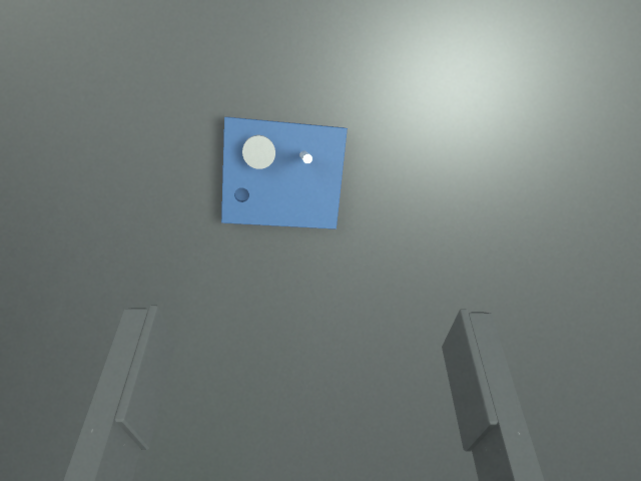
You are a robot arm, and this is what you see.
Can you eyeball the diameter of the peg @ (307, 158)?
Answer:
0.007 m
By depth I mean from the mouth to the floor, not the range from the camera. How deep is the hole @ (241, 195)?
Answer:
0.007 m
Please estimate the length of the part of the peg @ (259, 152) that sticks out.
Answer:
0.012 m
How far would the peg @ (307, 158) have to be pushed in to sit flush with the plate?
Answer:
0.027 m
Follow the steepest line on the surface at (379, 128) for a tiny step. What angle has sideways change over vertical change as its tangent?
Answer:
90 degrees
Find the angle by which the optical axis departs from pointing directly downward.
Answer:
19 degrees
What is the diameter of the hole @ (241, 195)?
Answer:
0.012 m
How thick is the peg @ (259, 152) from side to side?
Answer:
0.026 m
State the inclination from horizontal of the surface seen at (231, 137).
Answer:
0 degrees
